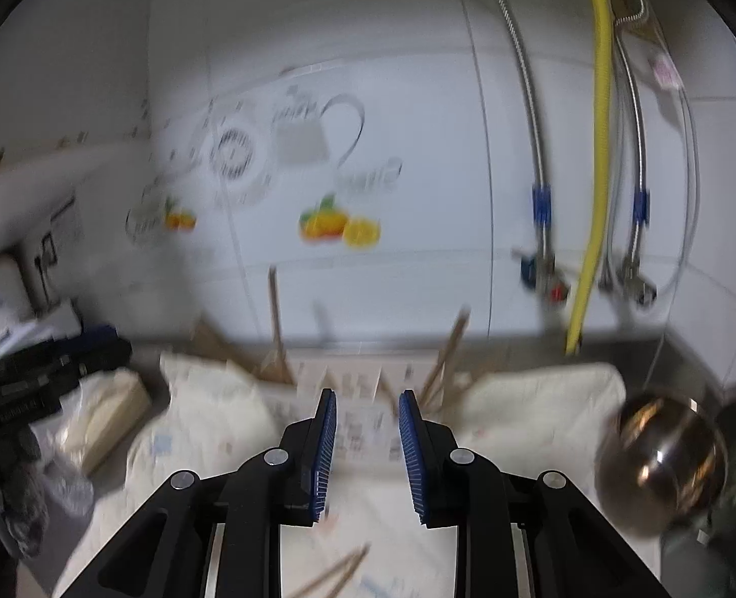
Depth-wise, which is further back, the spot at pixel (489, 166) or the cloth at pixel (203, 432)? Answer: The cloth at pixel (203, 432)
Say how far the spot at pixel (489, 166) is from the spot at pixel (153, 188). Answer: Around 470 mm
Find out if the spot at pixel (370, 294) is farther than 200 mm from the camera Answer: Yes
